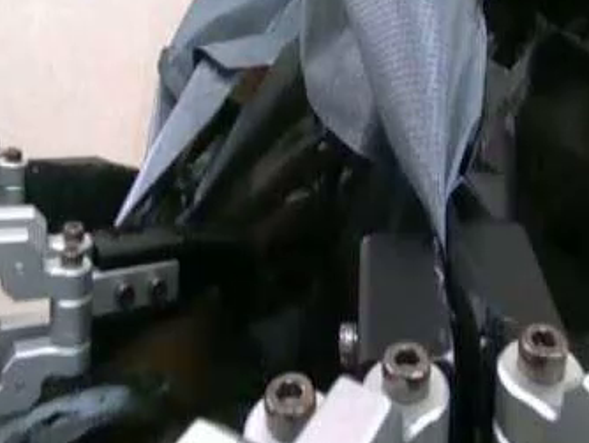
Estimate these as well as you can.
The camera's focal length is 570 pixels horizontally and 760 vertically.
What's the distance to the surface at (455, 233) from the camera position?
~0.116 m
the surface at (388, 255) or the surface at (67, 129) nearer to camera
the surface at (388, 255)
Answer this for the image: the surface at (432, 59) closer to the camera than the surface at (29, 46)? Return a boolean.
true
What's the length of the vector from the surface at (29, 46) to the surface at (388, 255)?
~0.425 m
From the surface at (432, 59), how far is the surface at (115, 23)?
~0.357 m
